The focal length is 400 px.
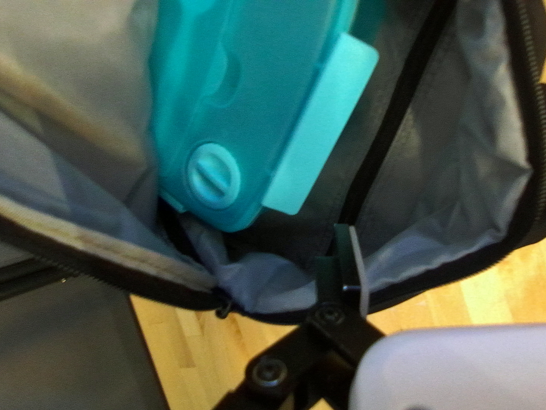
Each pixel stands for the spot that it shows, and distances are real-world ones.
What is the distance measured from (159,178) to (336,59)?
0.145 m

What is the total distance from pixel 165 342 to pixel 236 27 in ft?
1.265

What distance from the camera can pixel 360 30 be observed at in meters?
0.219

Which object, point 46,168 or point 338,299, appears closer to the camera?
point 338,299

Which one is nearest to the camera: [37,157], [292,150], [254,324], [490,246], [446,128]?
[490,246]

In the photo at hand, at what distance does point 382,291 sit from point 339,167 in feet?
0.411

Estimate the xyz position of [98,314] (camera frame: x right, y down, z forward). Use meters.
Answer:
(-0.262, 0.165, 0.625)

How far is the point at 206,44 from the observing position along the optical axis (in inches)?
9.46

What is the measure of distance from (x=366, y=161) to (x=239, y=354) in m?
0.261

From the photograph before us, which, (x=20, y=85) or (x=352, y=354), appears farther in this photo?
(x=20, y=85)

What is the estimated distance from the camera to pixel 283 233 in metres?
0.321

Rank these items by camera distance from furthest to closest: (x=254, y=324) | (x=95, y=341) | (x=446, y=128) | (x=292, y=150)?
(x=95, y=341)
(x=254, y=324)
(x=446, y=128)
(x=292, y=150)

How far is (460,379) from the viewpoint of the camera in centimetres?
6.8

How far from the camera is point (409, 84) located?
250 millimetres

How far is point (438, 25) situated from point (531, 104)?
0.118 metres

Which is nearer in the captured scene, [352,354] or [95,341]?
[352,354]

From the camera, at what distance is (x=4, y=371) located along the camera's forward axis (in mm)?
523

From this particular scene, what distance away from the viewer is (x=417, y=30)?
243 millimetres

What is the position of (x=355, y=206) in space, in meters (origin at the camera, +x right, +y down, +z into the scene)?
(0.060, 0.001, 0.284)

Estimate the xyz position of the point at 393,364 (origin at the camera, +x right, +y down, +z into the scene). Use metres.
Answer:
(0.023, 0.030, 0.073)

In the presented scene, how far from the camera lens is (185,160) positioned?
10.41 inches

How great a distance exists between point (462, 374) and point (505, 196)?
0.109 meters

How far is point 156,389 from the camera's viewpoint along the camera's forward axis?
2.162 ft
